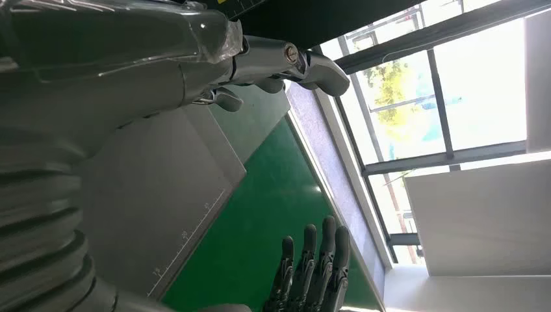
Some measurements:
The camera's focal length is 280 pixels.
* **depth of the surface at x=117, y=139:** 252 mm
